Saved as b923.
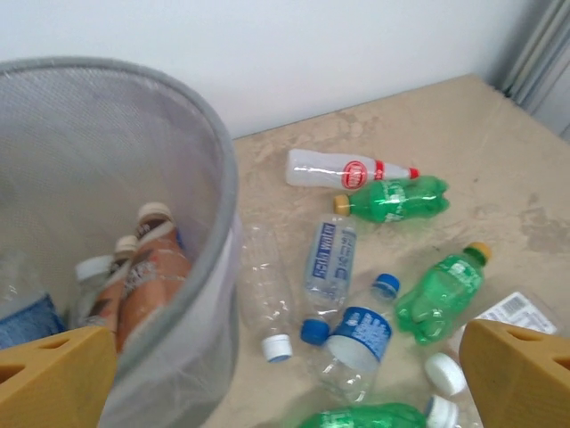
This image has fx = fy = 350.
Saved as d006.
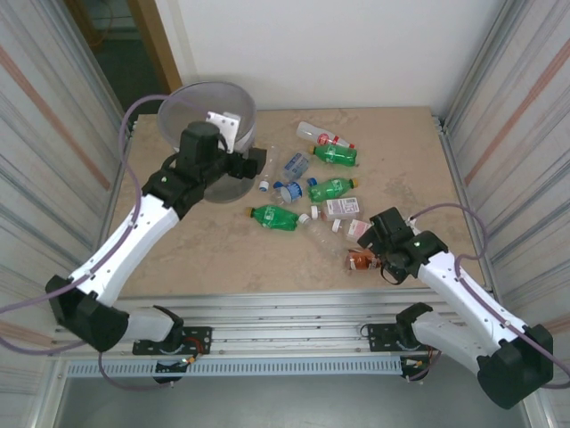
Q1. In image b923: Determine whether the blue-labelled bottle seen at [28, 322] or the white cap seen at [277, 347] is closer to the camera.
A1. The blue-labelled bottle.

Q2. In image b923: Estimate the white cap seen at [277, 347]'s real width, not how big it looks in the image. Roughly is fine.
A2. About 3 centimeters.

